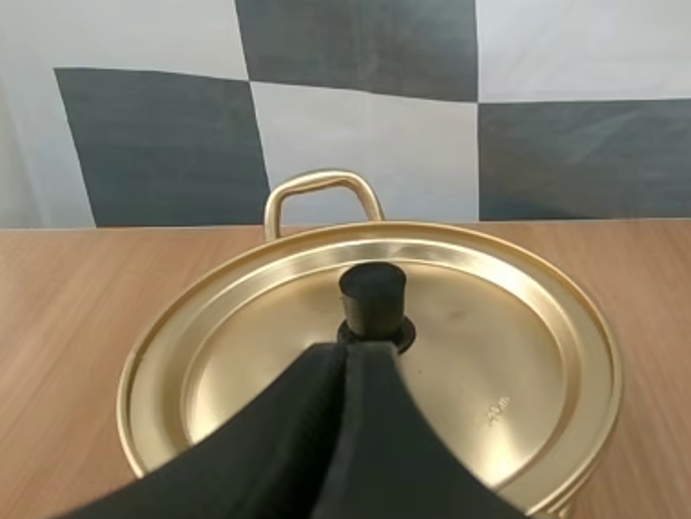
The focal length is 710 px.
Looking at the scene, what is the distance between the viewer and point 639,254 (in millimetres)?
412

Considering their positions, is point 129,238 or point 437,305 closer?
point 437,305

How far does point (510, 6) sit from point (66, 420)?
1.073ft

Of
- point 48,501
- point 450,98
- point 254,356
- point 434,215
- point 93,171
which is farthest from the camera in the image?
point 93,171

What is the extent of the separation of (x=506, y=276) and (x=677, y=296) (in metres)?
0.141

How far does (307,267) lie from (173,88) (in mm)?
248

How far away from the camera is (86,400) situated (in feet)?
1.168

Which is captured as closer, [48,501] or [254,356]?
[254,356]

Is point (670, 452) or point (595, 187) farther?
point (595, 187)

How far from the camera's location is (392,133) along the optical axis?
1.502 ft

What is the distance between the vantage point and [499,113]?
0.432 metres

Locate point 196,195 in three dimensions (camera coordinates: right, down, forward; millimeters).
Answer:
(-112, -50, 550)

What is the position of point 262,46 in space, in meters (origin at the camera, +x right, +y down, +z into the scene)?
(-0.054, -0.140, 0.461)

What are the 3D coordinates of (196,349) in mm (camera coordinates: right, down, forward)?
(-55, 33, 277)

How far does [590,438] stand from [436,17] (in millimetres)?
289

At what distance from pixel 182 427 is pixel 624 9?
0.344 meters

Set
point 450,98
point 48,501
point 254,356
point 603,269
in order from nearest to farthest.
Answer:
point 254,356
point 48,501
point 603,269
point 450,98

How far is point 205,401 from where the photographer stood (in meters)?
0.260

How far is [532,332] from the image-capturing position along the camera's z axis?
270 mm

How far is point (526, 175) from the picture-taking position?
447 millimetres

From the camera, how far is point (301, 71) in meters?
0.461

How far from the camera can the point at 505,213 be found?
0.463 metres
